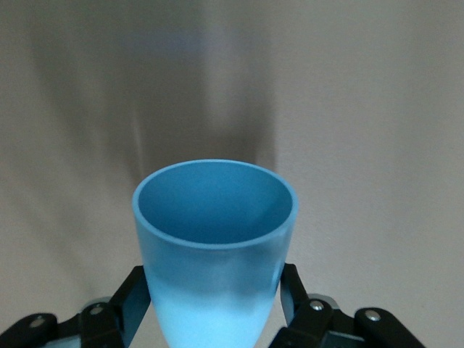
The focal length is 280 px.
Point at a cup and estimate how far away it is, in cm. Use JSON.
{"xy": [214, 219], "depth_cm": 17.8}
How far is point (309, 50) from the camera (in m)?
0.181
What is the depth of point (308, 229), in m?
0.210
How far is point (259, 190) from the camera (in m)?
0.165
